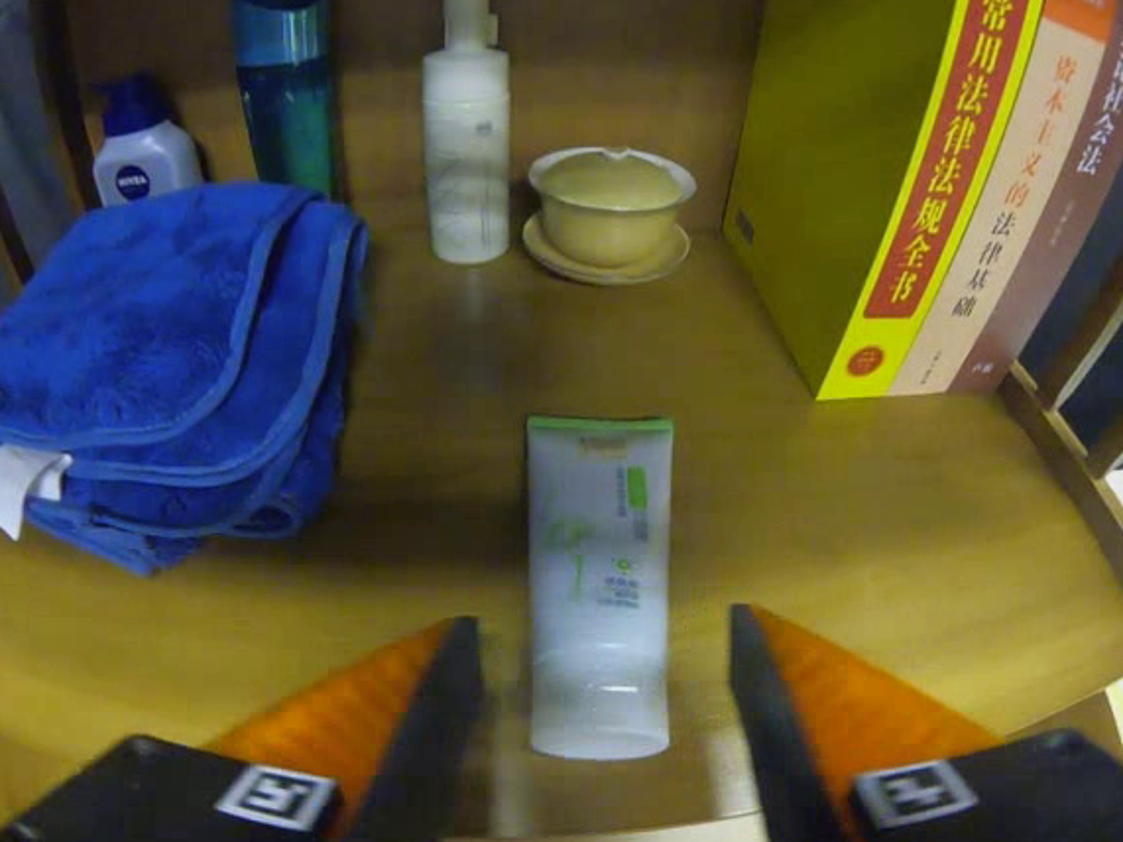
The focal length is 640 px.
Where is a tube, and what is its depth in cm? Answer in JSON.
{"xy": [598, 581], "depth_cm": 17.7}
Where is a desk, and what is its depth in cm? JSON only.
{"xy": [909, 528], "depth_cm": 23.0}
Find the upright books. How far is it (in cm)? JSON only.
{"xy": [939, 136], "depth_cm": 18.9}
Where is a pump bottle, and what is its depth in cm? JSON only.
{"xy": [465, 124], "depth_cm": 29.2}
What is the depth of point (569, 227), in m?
0.31
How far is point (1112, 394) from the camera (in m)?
0.25
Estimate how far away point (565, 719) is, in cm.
14.3
